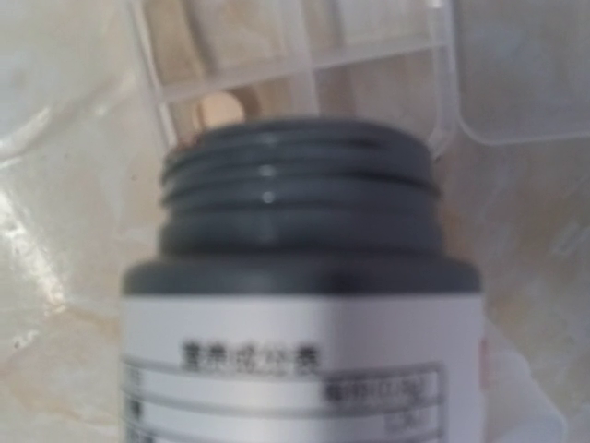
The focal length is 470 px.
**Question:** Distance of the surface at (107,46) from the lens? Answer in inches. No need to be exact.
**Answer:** About 4 inches.

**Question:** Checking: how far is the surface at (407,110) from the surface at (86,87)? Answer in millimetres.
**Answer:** It comes to 80 millimetres.

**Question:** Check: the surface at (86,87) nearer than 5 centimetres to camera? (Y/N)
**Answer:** N

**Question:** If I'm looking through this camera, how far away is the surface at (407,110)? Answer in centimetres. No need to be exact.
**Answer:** I'd say 12 centimetres.

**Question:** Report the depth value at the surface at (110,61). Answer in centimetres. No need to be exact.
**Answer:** Estimated at 10 centimetres.

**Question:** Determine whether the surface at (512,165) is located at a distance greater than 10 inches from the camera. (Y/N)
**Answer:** N

